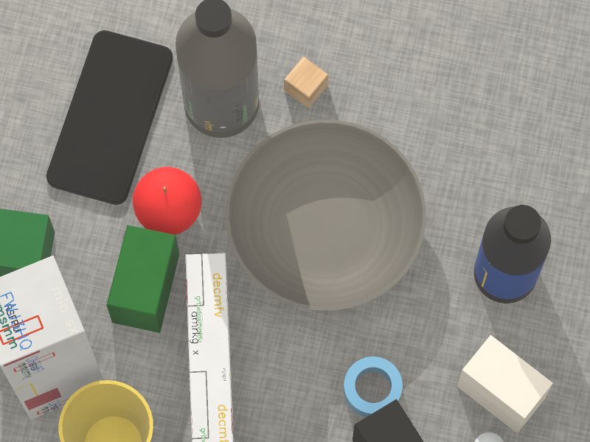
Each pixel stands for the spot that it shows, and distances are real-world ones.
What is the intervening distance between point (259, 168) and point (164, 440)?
0.26 metres

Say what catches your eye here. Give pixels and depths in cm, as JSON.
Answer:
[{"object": "box", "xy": [43, 339], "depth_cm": 167.6}, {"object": "block", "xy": [143, 278], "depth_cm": 183.7}]

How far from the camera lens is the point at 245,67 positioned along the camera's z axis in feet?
5.93

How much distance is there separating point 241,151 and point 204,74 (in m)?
0.15

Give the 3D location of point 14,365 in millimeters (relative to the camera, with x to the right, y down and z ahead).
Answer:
(-222, 115, 1686)

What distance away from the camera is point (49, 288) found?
5.541 ft

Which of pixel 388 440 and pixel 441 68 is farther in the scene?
pixel 441 68

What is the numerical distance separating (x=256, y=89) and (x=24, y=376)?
1.138 ft

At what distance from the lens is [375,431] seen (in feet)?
5.88

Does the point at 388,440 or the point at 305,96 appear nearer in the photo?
the point at 388,440

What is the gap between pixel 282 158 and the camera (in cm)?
191.7

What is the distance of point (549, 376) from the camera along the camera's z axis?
187.6cm

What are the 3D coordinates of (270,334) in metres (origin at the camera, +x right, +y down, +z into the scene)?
(-0.022, 0.100, 1.887)

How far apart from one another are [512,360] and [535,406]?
4.5cm

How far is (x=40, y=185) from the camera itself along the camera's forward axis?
6.327ft

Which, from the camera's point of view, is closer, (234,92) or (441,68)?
(234,92)

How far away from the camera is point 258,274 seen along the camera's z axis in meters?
1.87

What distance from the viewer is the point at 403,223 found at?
1.90m
